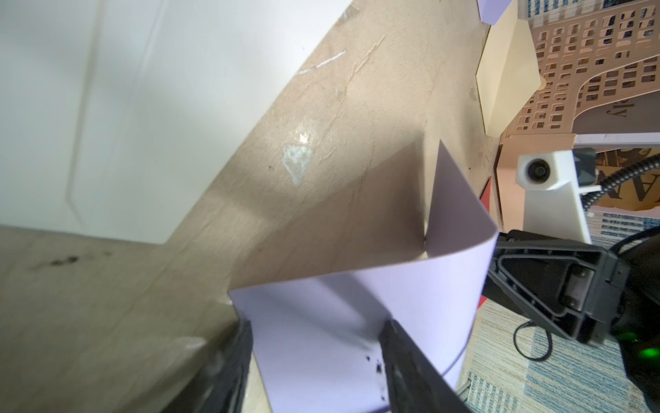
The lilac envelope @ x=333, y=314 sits 12 mm from the gripper's fingertips.
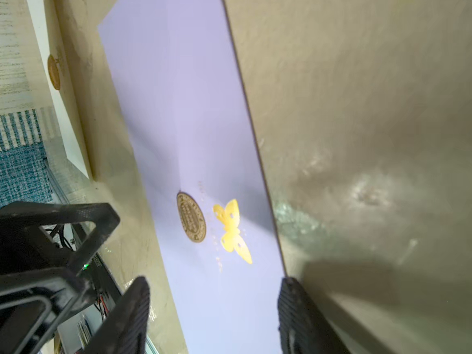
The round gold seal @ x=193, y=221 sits 52 mm from the gripper's fingertips.
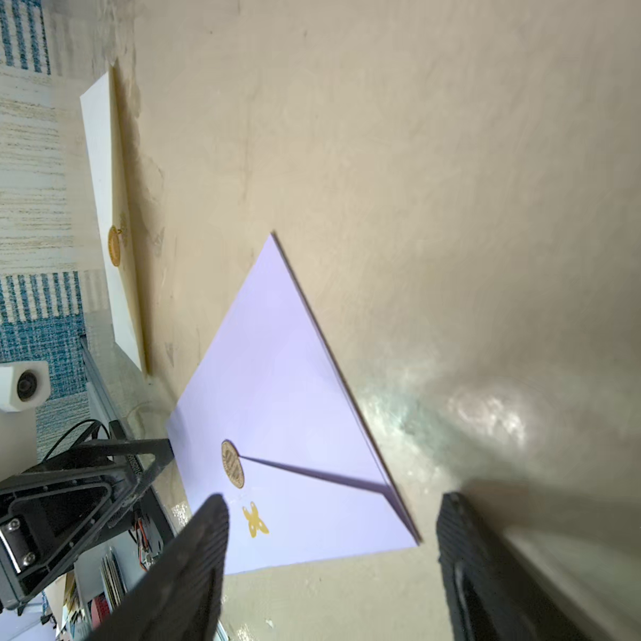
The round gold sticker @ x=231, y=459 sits 125 mm from the gripper's fingertips.
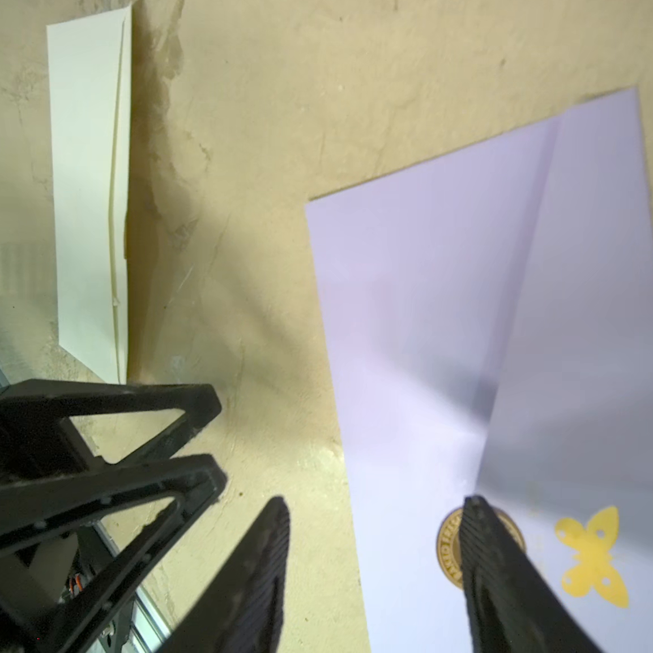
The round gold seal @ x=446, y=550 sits 56 mm from the gripper's fingertips.
